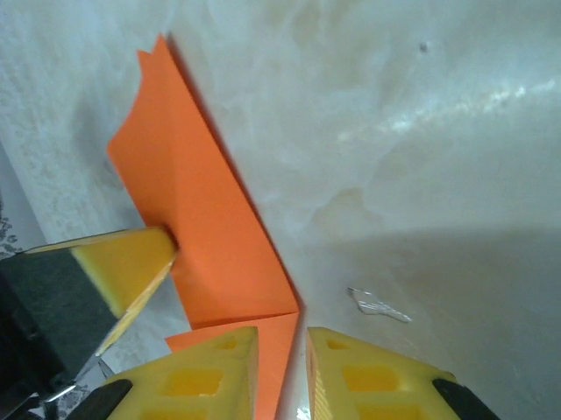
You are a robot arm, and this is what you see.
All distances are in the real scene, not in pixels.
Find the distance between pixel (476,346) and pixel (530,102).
4.8 cm
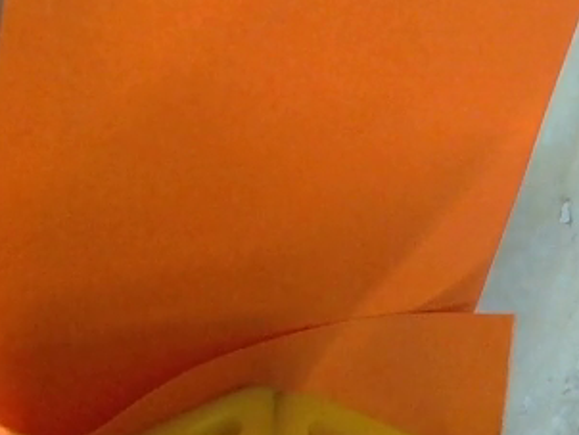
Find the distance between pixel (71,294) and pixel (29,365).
0.7 cm
